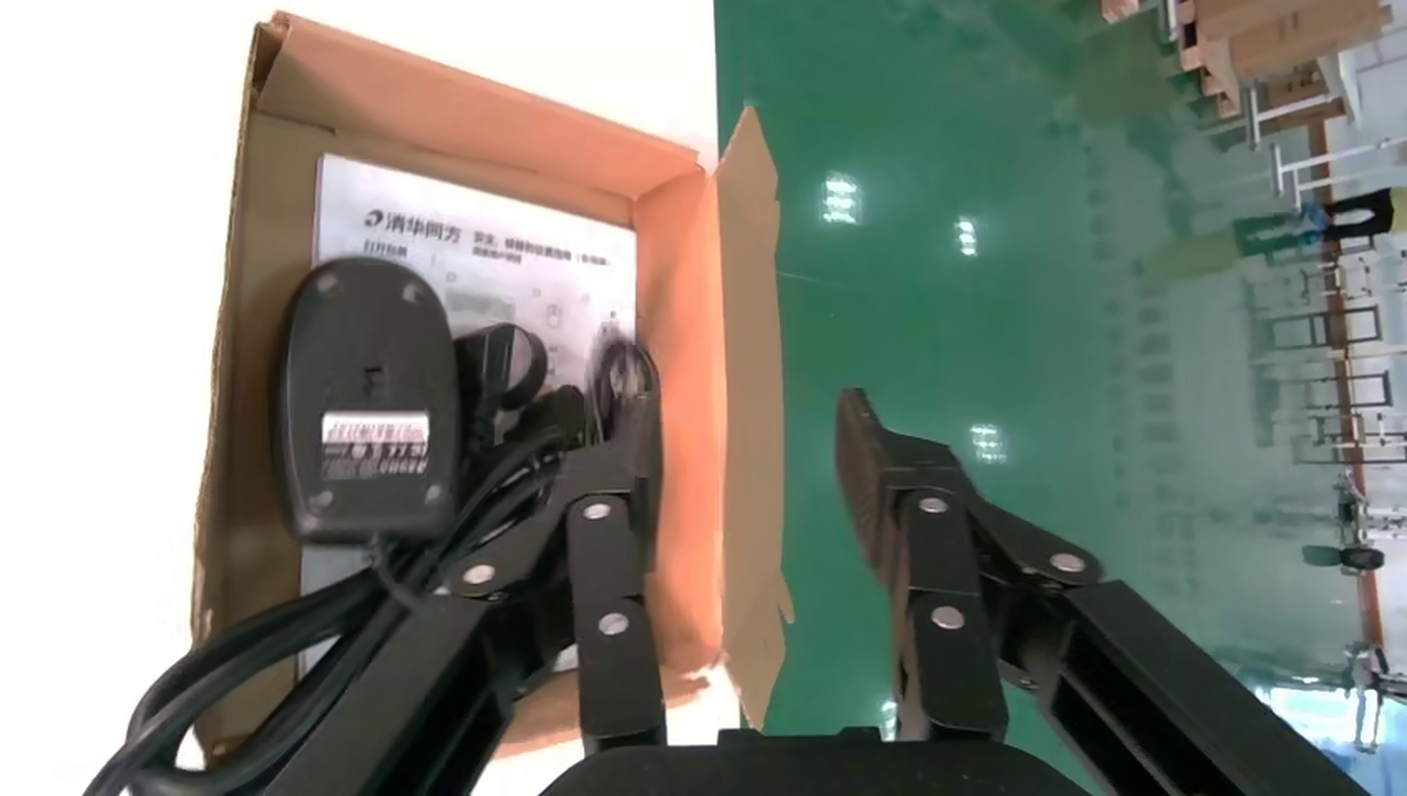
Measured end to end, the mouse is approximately 9.4 centimetres.
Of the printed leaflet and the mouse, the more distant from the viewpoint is the printed leaflet.
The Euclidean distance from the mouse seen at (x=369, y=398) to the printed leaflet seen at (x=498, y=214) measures 10.7 centimetres.
